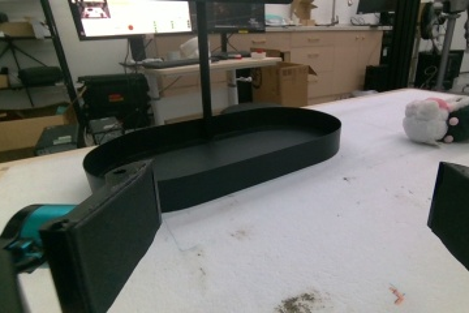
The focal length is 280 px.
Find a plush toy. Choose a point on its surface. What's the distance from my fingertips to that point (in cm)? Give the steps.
Where the fingertips would meet: pixel (290, 175), depth ≈ 11.4 cm
Plush toy: pixel (451, 120), depth ≈ 34.9 cm
Forward = object depth - fingertip depth = 34.9 - 11.4 = 23.5 cm
Right of the fingertips ≈ 22.1 cm
Down from the fingertips ≈ -5.2 cm
Total distance = sqrt(forward^2 + right^2 + down^2) = sqrt(23.5^2 + 22.1^2 + (-5.2)^2) = 32.7 cm
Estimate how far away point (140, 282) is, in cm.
17.1
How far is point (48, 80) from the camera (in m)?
2.301
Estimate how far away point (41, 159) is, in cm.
37.2
